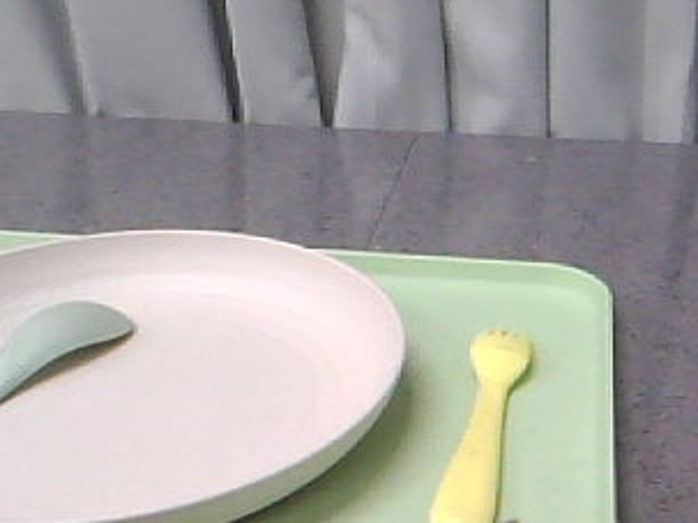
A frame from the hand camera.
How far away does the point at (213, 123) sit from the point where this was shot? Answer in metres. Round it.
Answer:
0.82 metres.
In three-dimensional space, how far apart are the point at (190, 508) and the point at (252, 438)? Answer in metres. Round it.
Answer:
0.09 metres.
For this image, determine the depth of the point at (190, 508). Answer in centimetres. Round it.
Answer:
36 centimetres.
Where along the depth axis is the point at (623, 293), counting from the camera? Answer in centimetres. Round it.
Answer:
55 centimetres.
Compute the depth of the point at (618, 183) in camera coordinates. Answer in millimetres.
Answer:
692 millimetres.
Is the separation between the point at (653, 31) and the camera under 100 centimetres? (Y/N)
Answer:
Y.
